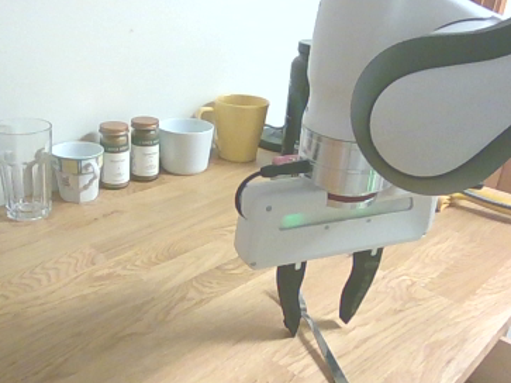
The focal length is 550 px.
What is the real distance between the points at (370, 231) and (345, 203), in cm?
5.9
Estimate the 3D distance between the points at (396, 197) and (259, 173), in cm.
14.3
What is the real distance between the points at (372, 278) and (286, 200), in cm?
15.6
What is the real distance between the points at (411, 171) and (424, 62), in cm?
6.4
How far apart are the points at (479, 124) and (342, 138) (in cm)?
15.2
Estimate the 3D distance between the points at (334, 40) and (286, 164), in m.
0.111
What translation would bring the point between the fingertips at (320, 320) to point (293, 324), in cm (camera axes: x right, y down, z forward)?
-3.3, 0.0, -2.5
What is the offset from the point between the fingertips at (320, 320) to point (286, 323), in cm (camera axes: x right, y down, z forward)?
-3.9, 0.0, -1.5
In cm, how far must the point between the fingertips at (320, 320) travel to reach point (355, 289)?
5.1
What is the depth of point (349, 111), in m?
0.438
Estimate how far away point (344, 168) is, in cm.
45.7
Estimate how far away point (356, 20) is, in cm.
40.6
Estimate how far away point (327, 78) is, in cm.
43.5
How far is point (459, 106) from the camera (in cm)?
30.6
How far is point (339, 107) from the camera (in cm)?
44.0
